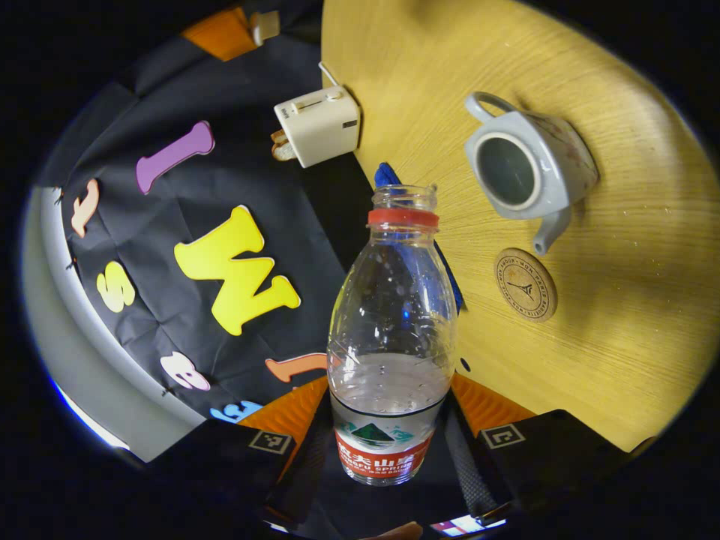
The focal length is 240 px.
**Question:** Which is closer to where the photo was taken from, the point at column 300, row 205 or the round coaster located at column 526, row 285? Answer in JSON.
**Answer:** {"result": "round coaster located at column 526, row 285"}

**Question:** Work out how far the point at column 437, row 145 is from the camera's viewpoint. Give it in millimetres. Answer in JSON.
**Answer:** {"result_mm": 259}

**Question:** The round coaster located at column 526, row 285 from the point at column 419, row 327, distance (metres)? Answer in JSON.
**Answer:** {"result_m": 0.225}

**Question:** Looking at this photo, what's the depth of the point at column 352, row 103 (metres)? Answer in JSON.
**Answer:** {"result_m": 0.333}

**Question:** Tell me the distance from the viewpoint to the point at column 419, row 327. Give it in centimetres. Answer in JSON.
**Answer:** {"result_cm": 8.9}

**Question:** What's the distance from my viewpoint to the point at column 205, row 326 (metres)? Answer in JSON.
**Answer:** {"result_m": 0.633}

